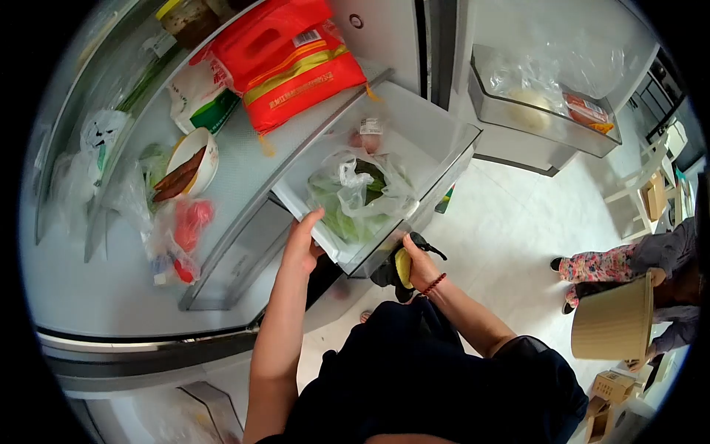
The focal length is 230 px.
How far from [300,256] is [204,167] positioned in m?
0.287

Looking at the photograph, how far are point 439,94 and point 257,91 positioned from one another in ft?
1.189

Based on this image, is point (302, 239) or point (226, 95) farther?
point (226, 95)

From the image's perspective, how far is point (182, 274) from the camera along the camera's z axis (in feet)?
1.128

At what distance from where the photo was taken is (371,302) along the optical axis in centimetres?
147.9

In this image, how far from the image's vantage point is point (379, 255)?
1.554 ft

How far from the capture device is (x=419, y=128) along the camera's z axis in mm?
505

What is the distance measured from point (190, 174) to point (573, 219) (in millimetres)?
2227

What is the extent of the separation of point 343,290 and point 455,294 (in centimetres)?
107.3

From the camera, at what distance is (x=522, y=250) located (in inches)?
49.10

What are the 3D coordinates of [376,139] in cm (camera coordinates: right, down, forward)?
(2.7, -20.6, 53.9)

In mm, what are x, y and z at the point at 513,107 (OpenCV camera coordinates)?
(218, -170, 250)

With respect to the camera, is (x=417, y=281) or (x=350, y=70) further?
(x=417, y=281)

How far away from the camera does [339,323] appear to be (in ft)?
4.470

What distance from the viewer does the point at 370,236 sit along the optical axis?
472mm

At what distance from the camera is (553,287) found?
3.786ft

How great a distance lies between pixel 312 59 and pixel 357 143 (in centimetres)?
25.7

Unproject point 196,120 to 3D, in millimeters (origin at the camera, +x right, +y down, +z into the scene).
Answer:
(-425, -257, 412)

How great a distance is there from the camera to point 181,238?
0.337 meters

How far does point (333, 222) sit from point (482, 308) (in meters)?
0.365
